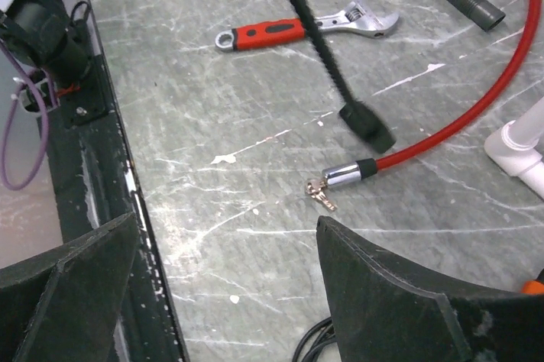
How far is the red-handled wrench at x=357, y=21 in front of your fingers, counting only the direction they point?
roughly 38.0 cm

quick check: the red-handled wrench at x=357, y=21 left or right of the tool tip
right

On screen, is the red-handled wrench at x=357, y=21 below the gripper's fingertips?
no

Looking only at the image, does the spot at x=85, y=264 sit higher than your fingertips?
no

